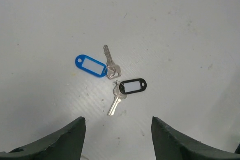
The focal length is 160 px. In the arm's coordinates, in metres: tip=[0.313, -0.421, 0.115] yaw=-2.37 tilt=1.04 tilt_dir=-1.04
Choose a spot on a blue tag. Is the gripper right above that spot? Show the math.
Blue tag: at (90, 66)
Where the gripper would land: (96, 119)
Offset right in the image ≈ -0.011 m
Offset up in the image ≈ 0.076 m
Image right, in the arm's axes = (cos(yaw), sin(yaw)) = (cos(-2.37), sin(-2.37)) = (-0.717, -0.697)
Image up, in the arm's axes = (-sin(yaw), cos(yaw)) = (0.697, -0.717)
Move = offset right × image right + offset up × image up = -0.011 × (-0.717, -0.697) + 0.076 × (0.697, -0.717) = (0.061, -0.047) m
New position = tip + move = (0.313, -0.421) + (0.061, -0.047) = (0.374, -0.468) m
Length of the move = √(0.061² + (-0.047)²) = 0.077 m
Lined up (within 0.02 m)? 0.077 ≥ 0.02, so no
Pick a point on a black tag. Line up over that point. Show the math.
Black tag: at (133, 86)
Where the gripper would land: (96, 119)
Offset right in the image ≈ 0.059 m
Offset up in the image ≈ 0.052 m
Image right, in the arm's axes = (cos(yaw), sin(yaw)) = (cos(-2.37), sin(-2.37)) = (-0.717, -0.697)
Image up, in the arm's axes = (-sin(yaw), cos(yaw)) = (0.697, -0.717)
Move = offset right × image right + offset up × image up = 0.059 × (-0.717, -0.697) + 0.052 × (0.697, -0.717) = (-0.006, -0.078) m
New position = tip + move = (0.313, -0.421) + (-0.006, -0.078) = (0.307, -0.499) m
Length of the move = √((-0.006)² + (-0.078)²) = 0.078 m
Lined up before moving (within 0.02 m)? 0.078 ≥ 0.02, so no
